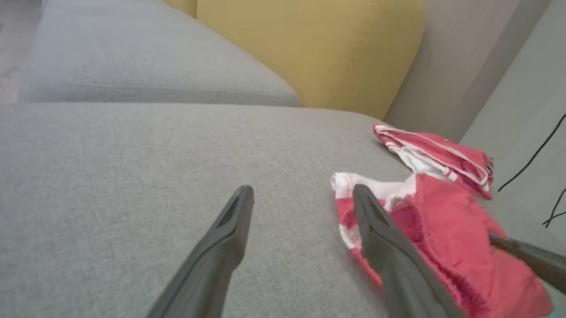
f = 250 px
**Compute the depth of the surface at <461, 261> in camera coordinates. Roughly is fine.**
About 16 cm

**The surface at <347, 12> farther than the surface at <471, 231> by? Roughly is fine.**
About 47 cm

**Length of the straight line joining the surface at <391, 231> and the surface at <471, 231>? Roughly is fine.**
About 15 cm

**Less than 140 cm between the lens and the surface at <485, 118>?**
Yes

**The surface at <326, 230> or the surface at <391, 231>: which one is nearer the camera?**
The surface at <391, 231>

**distance from the surface at <326, 230> to the surface at <267, 94>? Roughly is fine.**
About 49 cm

**Need depth of the surface at <267, 94> from the camera. Roughly is fine.**
About 64 cm

**Any idea how far the surface at <461, 261> is from the surface at <485, 118>? Roughly is fine.**
About 82 cm

